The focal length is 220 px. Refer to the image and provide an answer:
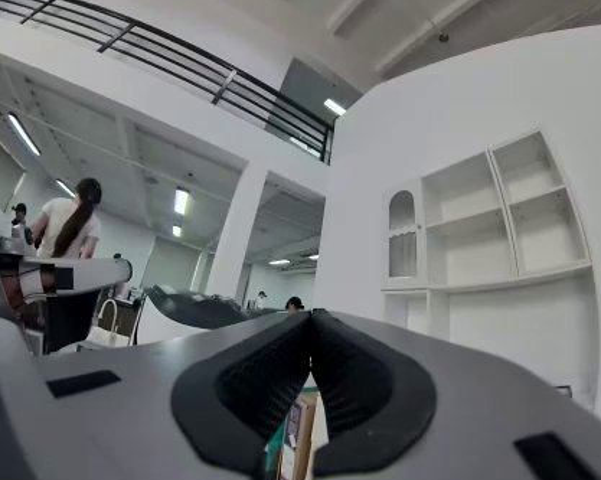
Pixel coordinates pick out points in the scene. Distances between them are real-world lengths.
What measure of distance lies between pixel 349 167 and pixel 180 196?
2409 millimetres

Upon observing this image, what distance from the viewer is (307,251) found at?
17.413 feet

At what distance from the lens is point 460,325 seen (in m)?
0.94

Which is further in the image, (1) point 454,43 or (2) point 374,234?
(1) point 454,43

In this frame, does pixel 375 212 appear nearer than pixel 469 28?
Yes

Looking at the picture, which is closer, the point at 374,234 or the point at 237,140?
the point at 374,234

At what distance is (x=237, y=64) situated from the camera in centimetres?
233.9

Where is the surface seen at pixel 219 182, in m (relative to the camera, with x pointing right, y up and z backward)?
(-1.181, 0.811, -2.991)

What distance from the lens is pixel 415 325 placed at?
116.5 centimetres

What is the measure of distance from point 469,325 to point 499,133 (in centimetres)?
110.0

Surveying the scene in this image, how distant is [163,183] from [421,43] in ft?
18.32

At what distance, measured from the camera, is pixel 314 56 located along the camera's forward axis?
2.92 meters

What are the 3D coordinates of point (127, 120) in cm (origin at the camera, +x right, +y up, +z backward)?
(-182.5, 115.9, -171.9)

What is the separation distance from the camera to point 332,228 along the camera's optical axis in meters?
2.16

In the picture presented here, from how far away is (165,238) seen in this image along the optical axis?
624.8 cm

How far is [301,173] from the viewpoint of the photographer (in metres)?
2.30

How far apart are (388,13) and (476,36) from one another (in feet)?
6.16

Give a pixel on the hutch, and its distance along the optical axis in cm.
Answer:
[490,215], 78.7 cm
